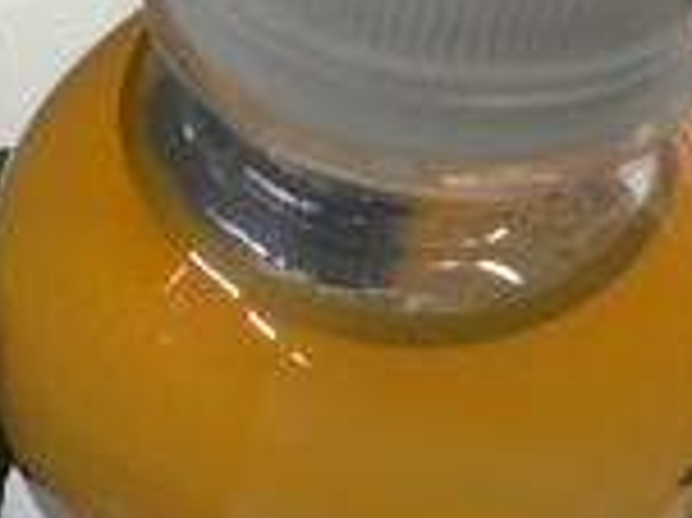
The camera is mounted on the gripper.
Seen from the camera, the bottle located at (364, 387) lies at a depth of 3 inches.
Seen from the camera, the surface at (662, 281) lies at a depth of 3 inches.
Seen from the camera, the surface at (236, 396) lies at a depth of 3 inches.
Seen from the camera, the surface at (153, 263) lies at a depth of 3 inches.
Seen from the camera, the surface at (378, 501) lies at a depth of 3 inches.
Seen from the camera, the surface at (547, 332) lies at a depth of 3 inches.
